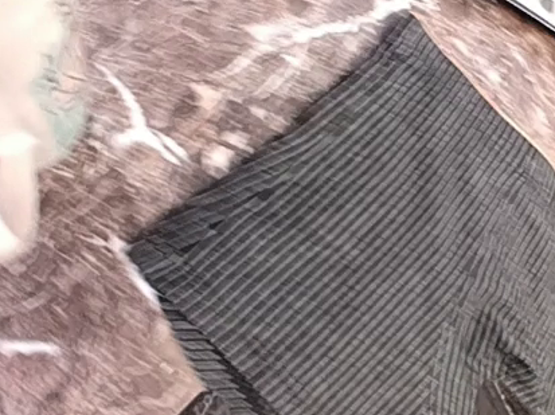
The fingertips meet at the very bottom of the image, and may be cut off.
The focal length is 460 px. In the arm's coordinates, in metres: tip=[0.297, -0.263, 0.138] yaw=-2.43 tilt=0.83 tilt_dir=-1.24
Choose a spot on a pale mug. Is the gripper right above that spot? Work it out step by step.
Pale mug: at (3, 53)
Going straight down, the gripper lands at: (252, 365)
Error right in the image ≈ -0.093 m
Error up in the image ≈ 0.082 m
Image right, in the arm's axes = (cos(yaw), sin(yaw)) = (cos(-2.43), sin(-2.43)) = (-0.757, -0.653)
Image up, in the arm's axes = (-sin(yaw), cos(yaw)) = (0.653, -0.757)
Move = error right * image right + error up * image up = -0.093 * (-0.757, -0.653) + 0.082 * (0.653, -0.757) = (0.124, -0.001) m
Goal = tip + move = (0.297, -0.263) + (0.124, -0.001) = (0.421, -0.264) m
Length of the move = sqrt(0.124^2 + (-0.001)^2) = 0.124 m
Lined up (within 0.02 m)? 0.124 >= 0.02, so no
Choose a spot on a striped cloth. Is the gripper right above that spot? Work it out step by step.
Striped cloth: at (398, 257)
Going straight down, the gripper lands at: (252, 365)
Error right in the image ≈ 0.078 m
Error up in the image ≈ 0.057 m
Image right, in the arm's axes = (cos(yaw), sin(yaw)) = (cos(-2.43), sin(-2.43)) = (-0.757, -0.653)
Image up, in the arm's axes = (-sin(yaw), cos(yaw)) = (0.653, -0.757)
Move = error right * image right + error up * image up = 0.078 * (-0.757, -0.653) + 0.057 * (0.653, -0.757) = (-0.022, -0.094) m
Goal = tip + move = (0.297, -0.263) + (-0.022, -0.094) = (0.275, -0.357) m
Length of the move = sqrt((-0.022)^2 + (-0.094)^2) = 0.097 m
Lined up (within 0.02 m)? 0.097 >= 0.02, so no
